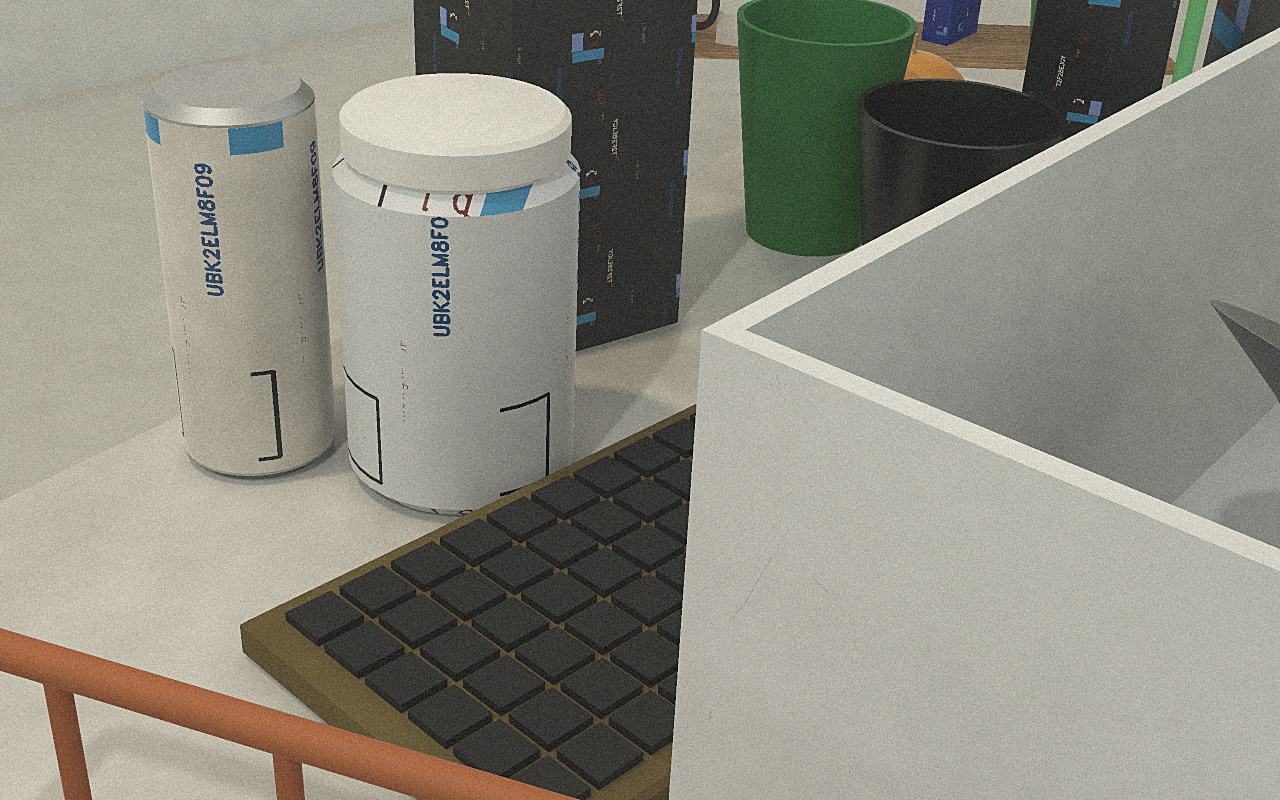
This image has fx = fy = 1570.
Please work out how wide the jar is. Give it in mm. About 76 millimeters across.
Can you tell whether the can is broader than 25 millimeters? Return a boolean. true
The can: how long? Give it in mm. My estimate is 140 millimeters.
